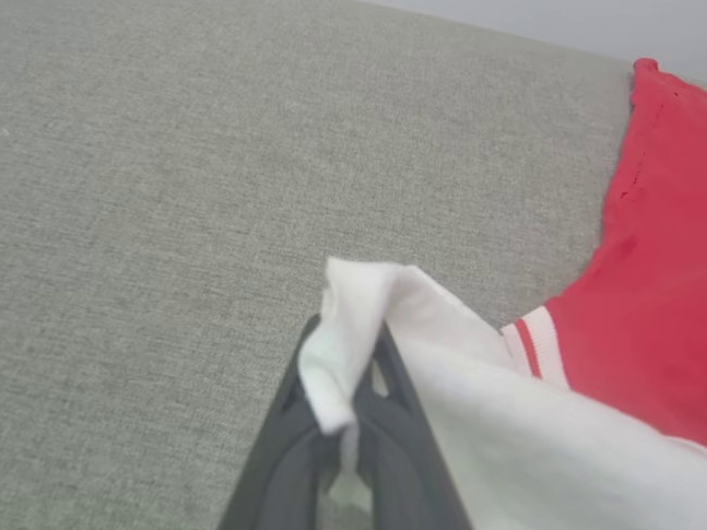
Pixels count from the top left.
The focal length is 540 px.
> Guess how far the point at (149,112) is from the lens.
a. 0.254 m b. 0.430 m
a. 0.254 m
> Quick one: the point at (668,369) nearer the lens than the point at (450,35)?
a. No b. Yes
b. Yes
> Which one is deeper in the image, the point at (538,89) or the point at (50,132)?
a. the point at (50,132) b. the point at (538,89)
b. the point at (538,89)
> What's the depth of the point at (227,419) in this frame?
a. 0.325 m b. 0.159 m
b. 0.159 m
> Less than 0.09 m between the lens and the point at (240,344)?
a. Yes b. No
b. No
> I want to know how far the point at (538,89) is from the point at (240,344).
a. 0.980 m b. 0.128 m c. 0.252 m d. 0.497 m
c. 0.252 m
